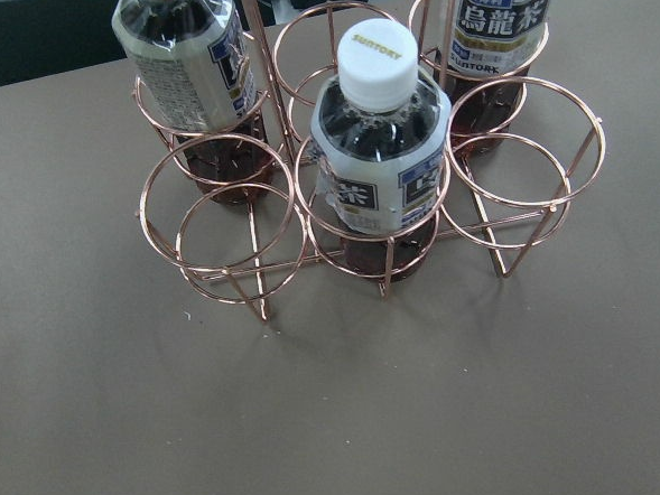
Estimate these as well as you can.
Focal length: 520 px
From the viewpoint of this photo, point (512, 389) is 35 cm away.
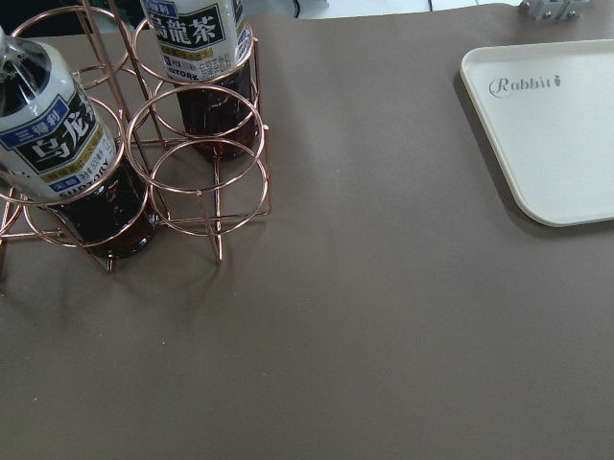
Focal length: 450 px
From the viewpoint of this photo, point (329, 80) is 47 cm away.
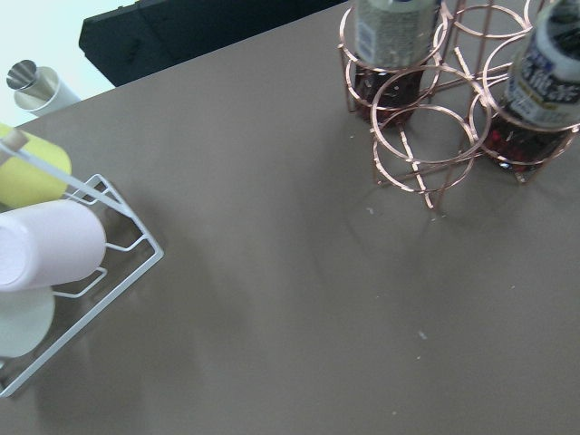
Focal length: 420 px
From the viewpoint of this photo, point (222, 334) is 42 cm away.
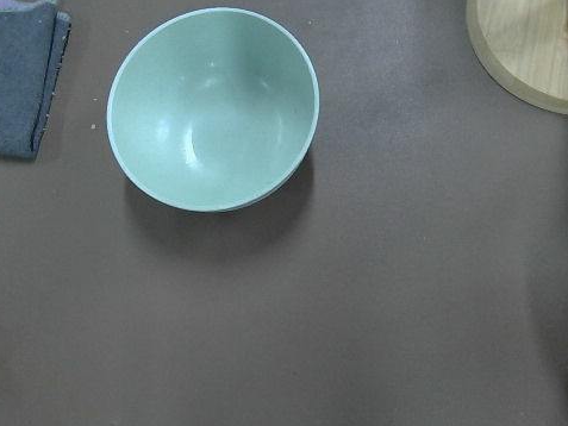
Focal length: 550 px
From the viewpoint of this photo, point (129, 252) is 39 cm away.
